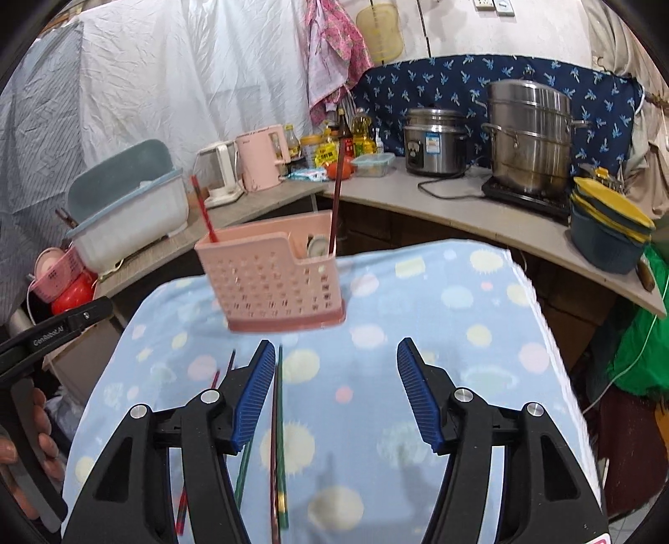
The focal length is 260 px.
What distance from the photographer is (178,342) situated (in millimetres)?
370

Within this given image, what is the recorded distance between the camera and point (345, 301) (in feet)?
1.31

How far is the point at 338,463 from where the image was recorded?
0.21m

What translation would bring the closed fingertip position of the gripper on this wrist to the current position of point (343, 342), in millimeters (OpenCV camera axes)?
(8, 43, 206)

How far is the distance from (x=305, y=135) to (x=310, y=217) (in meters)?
1.00

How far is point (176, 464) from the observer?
20.5 cm

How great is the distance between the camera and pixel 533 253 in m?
0.43

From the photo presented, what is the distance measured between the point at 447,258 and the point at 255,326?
1.101 feet

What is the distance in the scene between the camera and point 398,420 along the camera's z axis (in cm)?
23.4

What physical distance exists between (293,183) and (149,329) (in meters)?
0.71

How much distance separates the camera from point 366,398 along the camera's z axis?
0.864ft

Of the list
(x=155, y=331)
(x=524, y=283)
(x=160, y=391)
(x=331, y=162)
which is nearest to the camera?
(x=160, y=391)

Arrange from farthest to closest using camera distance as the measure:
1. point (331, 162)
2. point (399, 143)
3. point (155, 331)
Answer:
1. point (399, 143)
2. point (331, 162)
3. point (155, 331)

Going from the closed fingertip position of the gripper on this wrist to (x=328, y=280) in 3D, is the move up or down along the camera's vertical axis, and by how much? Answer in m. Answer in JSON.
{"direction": "up", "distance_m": 0.038}

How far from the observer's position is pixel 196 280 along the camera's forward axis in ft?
1.56

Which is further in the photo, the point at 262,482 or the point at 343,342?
the point at 343,342

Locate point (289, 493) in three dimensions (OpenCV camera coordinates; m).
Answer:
(-0.046, 0.204, 0.185)

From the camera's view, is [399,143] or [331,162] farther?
[399,143]

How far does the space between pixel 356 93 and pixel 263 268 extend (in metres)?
1.33

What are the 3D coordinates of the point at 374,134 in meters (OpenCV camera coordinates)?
(0.178, -0.691, 1.073)

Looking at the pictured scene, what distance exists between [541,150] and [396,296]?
1.866 feet

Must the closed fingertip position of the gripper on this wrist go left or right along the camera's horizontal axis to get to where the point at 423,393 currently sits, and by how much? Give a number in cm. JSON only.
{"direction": "right", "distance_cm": 2.9}

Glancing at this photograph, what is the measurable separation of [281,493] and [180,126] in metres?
1.08

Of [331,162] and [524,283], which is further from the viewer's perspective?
[331,162]

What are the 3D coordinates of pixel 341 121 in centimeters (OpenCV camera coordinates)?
(2.2, -74.0, 104.2)

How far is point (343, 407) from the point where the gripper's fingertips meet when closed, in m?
0.16

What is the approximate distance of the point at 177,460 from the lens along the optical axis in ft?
0.69
